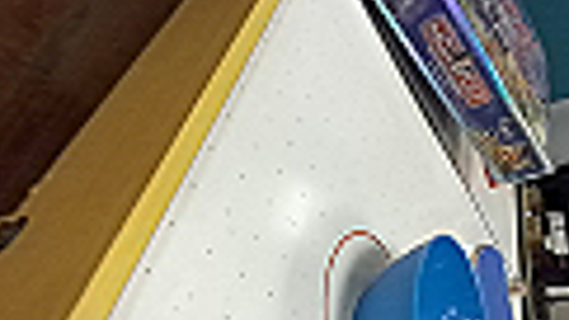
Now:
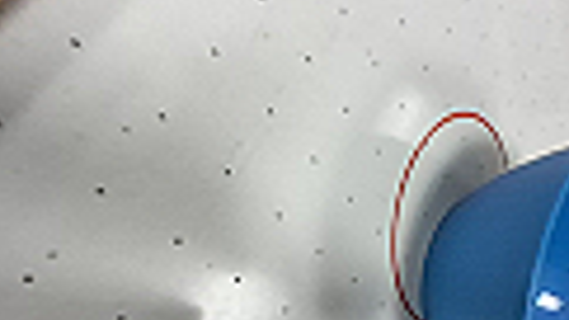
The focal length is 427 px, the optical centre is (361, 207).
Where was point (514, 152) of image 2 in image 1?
[392, 247]
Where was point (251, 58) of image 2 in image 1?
[227, 247]
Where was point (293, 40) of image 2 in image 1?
[247, 228]
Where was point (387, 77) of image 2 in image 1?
[301, 229]
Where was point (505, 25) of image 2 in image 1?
[364, 170]
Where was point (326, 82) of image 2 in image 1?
[268, 245]
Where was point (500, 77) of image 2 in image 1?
[370, 202]
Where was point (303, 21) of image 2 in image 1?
[249, 216]
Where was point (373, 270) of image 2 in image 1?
out of view
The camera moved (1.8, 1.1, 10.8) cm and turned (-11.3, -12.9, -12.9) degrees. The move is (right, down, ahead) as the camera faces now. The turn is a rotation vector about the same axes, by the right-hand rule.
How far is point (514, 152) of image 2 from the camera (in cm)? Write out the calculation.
In image 1: (392, 247)
Lens distortion: small
Without the rotation = (392, 247) rotated by (11.3, 12.9, 12.9) degrees = (491, 180)
Parallax in y = 180 - 152 = 28 px
Pixels from centre = 180 - 207 = -27 px
Depth = (focal length * move down - pixels from centre * move ahead) / parallax = (427 * 1.1 - (-27) * 10.8) / 28 = (469.7 - (-291.6)) / 28 = 761.3 / 28 = 27.2 cm
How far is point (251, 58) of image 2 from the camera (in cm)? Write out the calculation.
In image 1: (227, 247)
Lens distortion: small
Without the rotation = (227, 247) rotated by (11.3, 12.9, 12.9) degrees = (330, 144)
Parallax in y = 144 - 58 = 86 px
Pixels from centre = 144 - 207 = -63 px
Depth = (focal length * move down - pixels from centre * move ahead) / parallax = (427 * 1.1 - (-63) * 10.8) / 86 = (469.7 - (-680.4)) / 86 = 1150.1 / 86 = 13.4 cm
